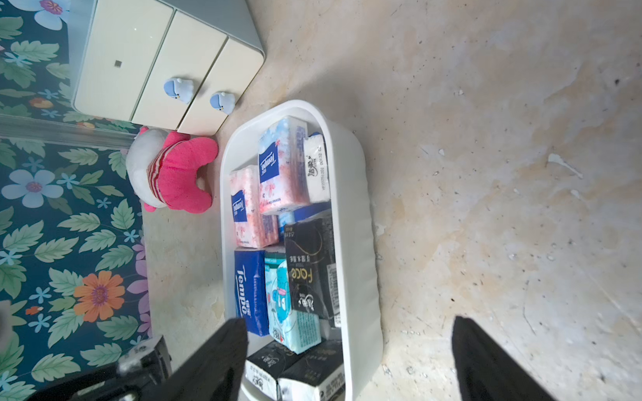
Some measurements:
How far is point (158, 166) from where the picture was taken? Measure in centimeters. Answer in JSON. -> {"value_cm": 38.9}
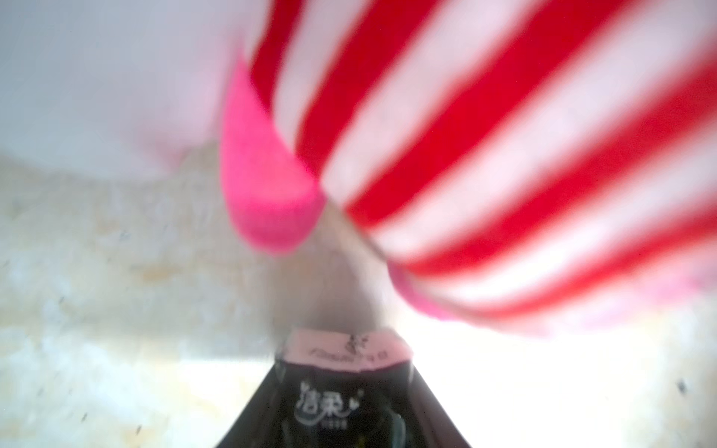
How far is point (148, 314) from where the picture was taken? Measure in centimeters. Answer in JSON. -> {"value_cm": 10.4}
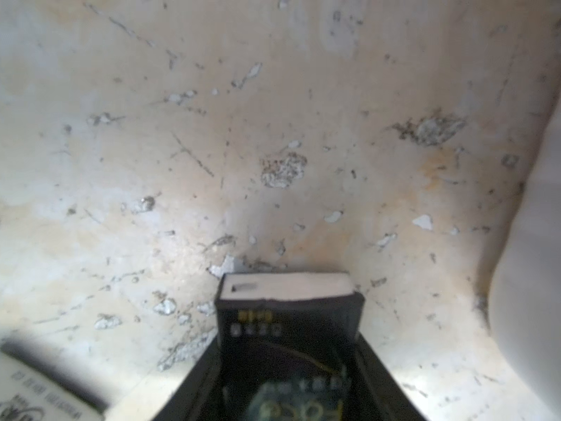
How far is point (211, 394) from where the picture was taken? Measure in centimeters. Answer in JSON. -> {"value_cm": 6.6}
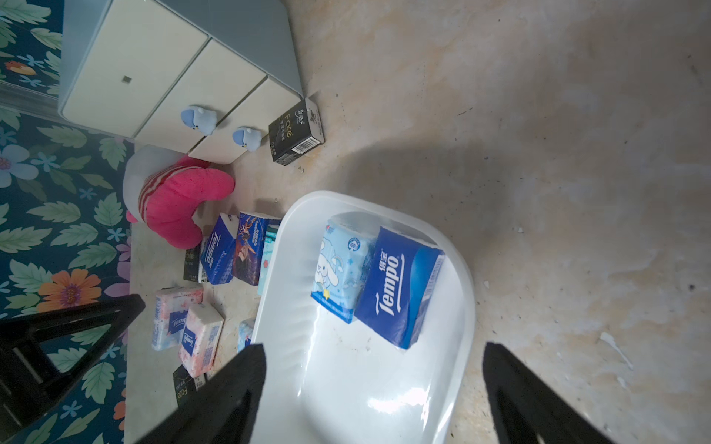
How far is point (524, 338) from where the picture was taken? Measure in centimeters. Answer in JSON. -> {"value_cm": 17.0}
